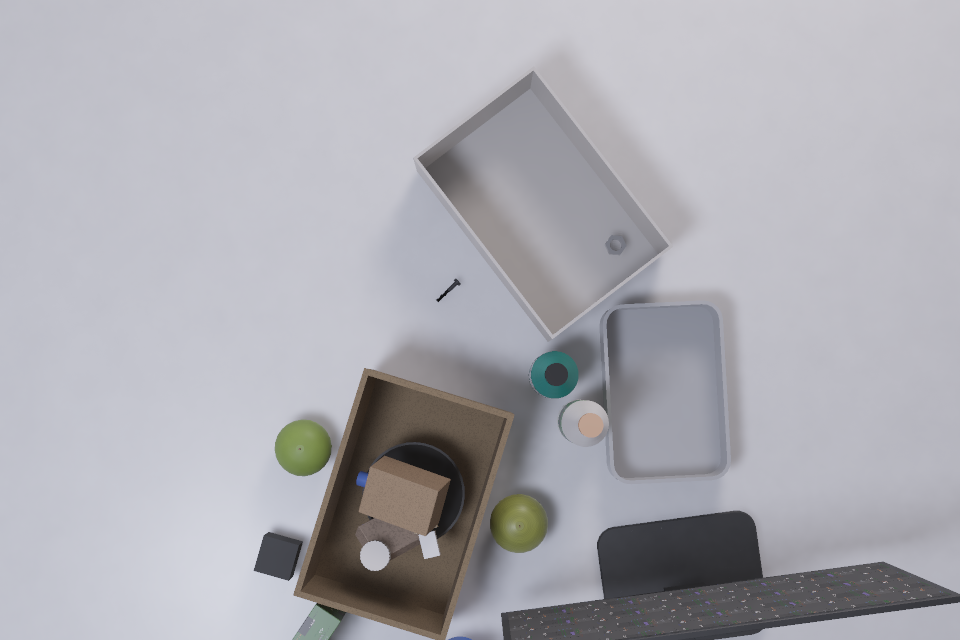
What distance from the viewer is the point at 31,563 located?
2.02m

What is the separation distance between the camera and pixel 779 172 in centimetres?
204.5

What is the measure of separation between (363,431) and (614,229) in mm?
447

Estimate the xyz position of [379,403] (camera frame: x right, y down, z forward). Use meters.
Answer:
(-0.139, 0.115, 2.026)

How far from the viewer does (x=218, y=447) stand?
6.646 feet

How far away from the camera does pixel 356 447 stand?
2.02 meters

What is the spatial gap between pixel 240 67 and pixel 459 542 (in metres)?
0.73

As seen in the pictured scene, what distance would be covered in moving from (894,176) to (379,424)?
79.6cm

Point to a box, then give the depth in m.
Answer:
(404, 495), 1.860 m

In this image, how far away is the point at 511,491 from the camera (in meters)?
2.02

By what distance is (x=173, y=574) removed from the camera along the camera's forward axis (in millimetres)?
2017

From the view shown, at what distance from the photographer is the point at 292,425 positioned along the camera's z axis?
1973 millimetres

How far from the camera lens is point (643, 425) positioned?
6.644ft

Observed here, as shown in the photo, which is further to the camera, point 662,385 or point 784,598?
point 662,385

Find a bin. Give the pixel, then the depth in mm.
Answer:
[665,392], 2027 mm

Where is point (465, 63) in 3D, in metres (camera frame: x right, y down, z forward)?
(-0.020, -0.359, 2.051)

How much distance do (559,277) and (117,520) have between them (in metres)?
0.70

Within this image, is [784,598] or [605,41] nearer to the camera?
[784,598]
